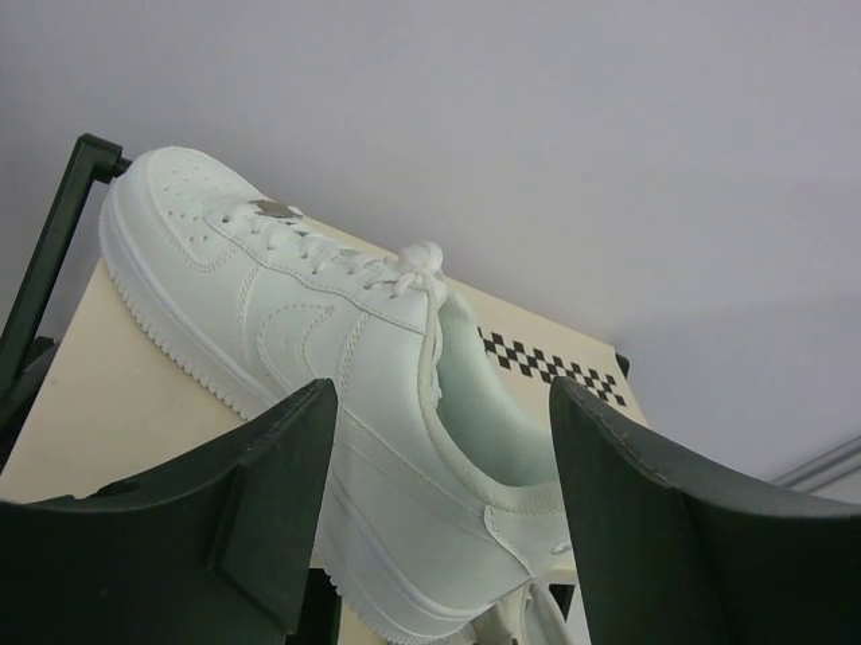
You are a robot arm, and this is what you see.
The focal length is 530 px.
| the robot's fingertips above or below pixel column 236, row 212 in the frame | below |
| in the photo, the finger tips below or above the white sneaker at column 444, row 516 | above |
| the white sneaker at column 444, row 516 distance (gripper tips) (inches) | 2.2 |
